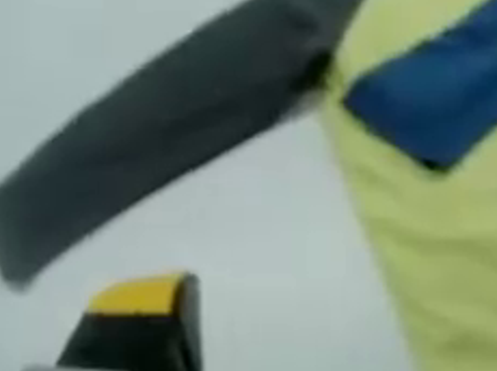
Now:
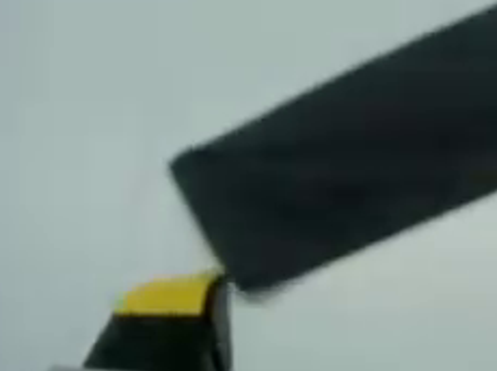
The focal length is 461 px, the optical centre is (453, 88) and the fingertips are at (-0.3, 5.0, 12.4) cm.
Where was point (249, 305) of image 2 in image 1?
[22, 295]
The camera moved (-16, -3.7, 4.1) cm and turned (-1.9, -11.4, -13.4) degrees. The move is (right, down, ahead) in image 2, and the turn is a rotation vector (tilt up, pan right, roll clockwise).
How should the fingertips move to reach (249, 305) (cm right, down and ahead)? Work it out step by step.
Same point in image 1: (22, 295)
Lens distortion: too large to triangulate
Estimated depth ~ 17.4 cm
Right of the camera ~ -9.1 cm
Down from the camera ~ 9.7 cm
Offset = (right, down, depth) - fingertips = (-9.1, 9.7, 17.4) - (-0.3, 5.0, 12.4) = (-8.8, 4.7, 5.0) cm
If I closed now, would that point be between the fingertips? no
